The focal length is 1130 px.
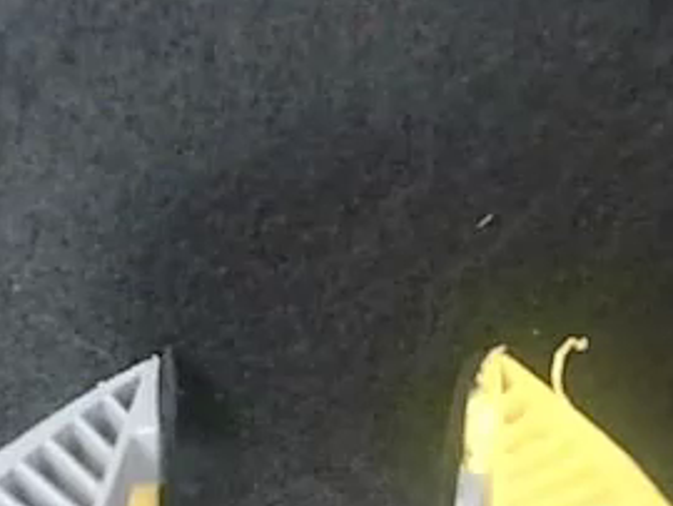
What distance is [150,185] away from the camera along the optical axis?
0.11m

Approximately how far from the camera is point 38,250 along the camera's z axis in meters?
0.12

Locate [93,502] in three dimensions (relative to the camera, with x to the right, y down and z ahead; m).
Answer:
(-0.021, 0.022, 0.099)

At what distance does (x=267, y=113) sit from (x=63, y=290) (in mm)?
28

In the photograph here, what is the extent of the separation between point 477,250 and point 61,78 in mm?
46

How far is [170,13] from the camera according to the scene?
0.355 ft

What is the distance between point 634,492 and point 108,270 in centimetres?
5.5

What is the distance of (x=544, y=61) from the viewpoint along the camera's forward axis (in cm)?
11.3

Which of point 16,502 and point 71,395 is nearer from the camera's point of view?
point 16,502

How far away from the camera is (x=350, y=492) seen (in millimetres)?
126

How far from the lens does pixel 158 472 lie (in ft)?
0.35

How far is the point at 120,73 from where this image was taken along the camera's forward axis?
11.0cm

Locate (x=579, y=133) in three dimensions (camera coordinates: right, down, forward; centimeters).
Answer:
(2.4, -1.2, 11.5)

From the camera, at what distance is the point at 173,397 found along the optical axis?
0.12 m

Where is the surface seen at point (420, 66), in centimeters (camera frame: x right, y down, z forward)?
(0.8, -1.8, 11.2)

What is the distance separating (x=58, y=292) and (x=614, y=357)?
59mm

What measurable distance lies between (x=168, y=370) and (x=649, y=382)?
52mm

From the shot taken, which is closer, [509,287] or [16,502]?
[16,502]

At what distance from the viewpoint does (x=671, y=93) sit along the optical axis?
115 millimetres
